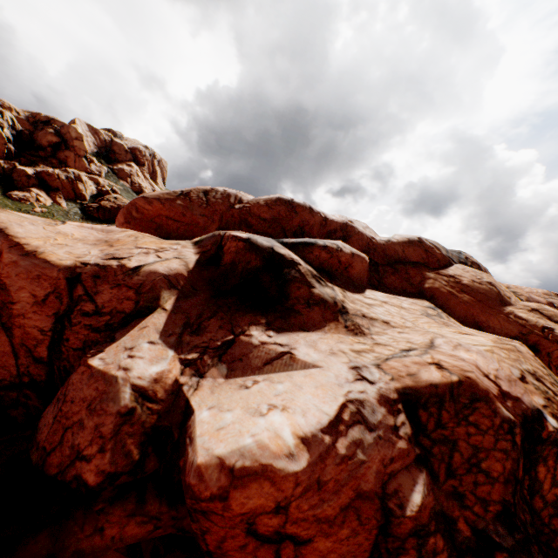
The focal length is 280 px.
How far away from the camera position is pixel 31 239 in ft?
46.2

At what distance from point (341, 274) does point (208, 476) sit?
15.1m

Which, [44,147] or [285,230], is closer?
[285,230]

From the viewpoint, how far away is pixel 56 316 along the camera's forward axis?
13.3m

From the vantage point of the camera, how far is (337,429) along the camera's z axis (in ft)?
26.9

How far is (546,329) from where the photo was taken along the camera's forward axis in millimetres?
20000

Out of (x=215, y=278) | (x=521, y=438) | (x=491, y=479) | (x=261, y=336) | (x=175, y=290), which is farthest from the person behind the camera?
(x=215, y=278)

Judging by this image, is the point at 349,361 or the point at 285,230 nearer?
the point at 349,361

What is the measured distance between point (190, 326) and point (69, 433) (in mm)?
5629

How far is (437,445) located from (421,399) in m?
1.37

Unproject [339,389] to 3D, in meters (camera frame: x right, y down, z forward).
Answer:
(2.14, 3.90, 9.86)

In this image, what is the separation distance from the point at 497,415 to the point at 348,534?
6.07 meters

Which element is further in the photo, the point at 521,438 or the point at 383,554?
the point at 521,438

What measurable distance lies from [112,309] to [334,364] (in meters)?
10.6

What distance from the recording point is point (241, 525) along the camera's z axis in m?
7.10

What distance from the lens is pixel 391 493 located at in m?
7.91

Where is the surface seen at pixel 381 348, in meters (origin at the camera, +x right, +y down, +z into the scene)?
(4.61, 3.12, 12.55)

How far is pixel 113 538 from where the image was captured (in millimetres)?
8008

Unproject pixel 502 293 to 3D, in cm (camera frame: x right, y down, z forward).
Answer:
(1830, 118, 2283)

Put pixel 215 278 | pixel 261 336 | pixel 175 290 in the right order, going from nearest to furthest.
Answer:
pixel 261 336 < pixel 175 290 < pixel 215 278

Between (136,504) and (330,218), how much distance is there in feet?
69.9

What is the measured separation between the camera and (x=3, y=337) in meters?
13.2

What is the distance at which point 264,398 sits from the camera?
9719mm
